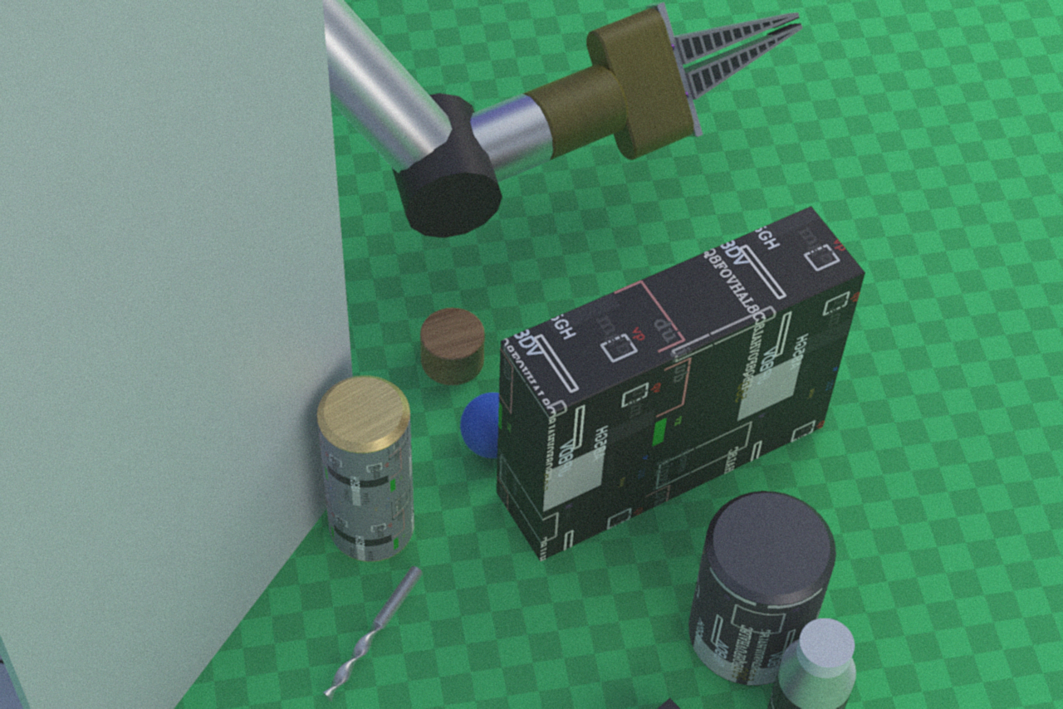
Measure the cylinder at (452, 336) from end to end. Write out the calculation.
Actual size ≈ 5.0 cm
Opposite edges: (452, 308), (452, 384)
Apparent size = 384 − 308 = 76 px
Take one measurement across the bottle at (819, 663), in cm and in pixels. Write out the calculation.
Actual size ≈ 4.3 cm
Opposite edges: (781, 663), (854, 663)
Apparent size = 854 − 781 = 73 px
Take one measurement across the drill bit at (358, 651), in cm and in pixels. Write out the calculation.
Actual size ≈ 9.9 cm
Opposite edges: (326, 697), (418, 568)
Apparent size = √((418 − 326)² + (697 − 568)²) = 158 px
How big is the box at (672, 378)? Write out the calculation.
Actual size ≈ 24.4 cm
Opposite edges: (496, 462), (860, 289)
Apparent size = √((860 − 496)² + (462 − 289)²) = 403 px
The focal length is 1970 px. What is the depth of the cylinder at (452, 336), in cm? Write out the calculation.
Distance = focal length × actual size ÷ apparent size = 1970 × 5.0 ÷ 76 = 129.6 cm
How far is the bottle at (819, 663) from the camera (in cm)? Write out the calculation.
Distance = focal length × actual size ÷ apparent size = 1970 × 4.3 ÷ 73 = 116.0 cm
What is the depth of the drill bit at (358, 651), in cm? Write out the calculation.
Distance = focal length × actual size ÷ apparent size = 1970 × 9.9 ÷ 158 = 123.4 cm
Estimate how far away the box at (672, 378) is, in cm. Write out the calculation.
Distance = focal length × actual size ÷ apparent size = 1970 × 24.4 ÷ 403 = 119.3 cm
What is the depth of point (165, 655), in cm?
111.5
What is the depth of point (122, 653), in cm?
106.0
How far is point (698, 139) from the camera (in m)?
1.43
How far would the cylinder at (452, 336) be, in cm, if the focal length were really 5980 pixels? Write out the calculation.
Distance = focal length × actual size ÷ apparent size = 5980 × 5.0 ÷ 76 = 393.4 cm
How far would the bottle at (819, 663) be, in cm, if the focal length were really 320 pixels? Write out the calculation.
Distance = focal length × actual size ÷ apparent size = 320 × 4.3 ÷ 73 = 18.8 cm
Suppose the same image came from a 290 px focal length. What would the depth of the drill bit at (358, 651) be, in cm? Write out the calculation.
Distance = focal length × actual size ÷ apparent size = 290 × 9.9 ÷ 158 = 18.2 cm
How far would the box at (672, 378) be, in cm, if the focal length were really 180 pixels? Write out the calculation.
Distance = focal length × actual size ÷ apparent size = 180 × 24.4 ÷ 403 = 10.9 cm
